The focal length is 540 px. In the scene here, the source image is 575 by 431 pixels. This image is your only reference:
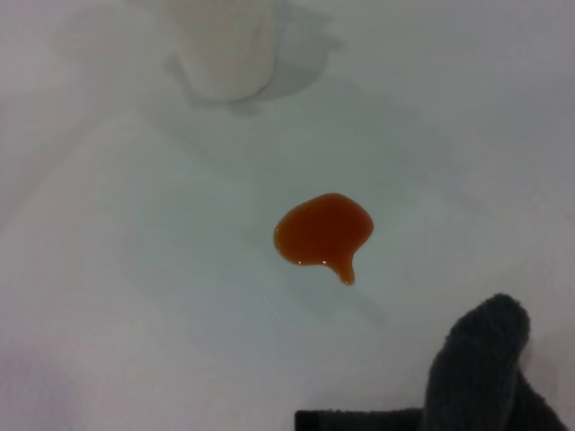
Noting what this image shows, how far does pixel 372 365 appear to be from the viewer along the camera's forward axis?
0.227 metres

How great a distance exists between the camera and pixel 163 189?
0.297 metres

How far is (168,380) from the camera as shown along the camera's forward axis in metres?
0.232

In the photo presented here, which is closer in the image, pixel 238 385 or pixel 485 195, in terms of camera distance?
pixel 238 385

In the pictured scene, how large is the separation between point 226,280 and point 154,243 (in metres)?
0.045

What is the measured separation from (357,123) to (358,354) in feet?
0.455

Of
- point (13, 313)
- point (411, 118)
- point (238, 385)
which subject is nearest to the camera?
point (238, 385)

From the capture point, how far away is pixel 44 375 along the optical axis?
0.788 ft

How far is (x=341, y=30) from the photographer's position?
365 mm

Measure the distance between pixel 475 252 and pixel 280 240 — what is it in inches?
3.62

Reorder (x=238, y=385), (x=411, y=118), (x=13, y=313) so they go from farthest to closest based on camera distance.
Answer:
1. (x=411, y=118)
2. (x=13, y=313)
3. (x=238, y=385)

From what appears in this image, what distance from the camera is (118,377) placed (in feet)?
0.773

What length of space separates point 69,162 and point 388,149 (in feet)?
0.598

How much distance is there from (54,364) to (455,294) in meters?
0.180

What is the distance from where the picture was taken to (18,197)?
30.5 cm

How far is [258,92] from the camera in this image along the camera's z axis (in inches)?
13.23

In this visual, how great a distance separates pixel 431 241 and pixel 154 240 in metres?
0.138

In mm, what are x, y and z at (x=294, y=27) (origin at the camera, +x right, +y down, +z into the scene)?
(0, -129, 373)

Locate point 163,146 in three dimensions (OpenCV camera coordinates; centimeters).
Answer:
(-7.6, -4.1, 31.7)

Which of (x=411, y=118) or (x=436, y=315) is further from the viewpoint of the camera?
(x=411, y=118)

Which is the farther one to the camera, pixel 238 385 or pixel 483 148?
pixel 483 148

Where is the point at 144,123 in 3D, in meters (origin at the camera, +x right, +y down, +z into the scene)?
(-0.090, -0.057, 0.330)

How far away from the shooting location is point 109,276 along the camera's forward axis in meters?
0.267
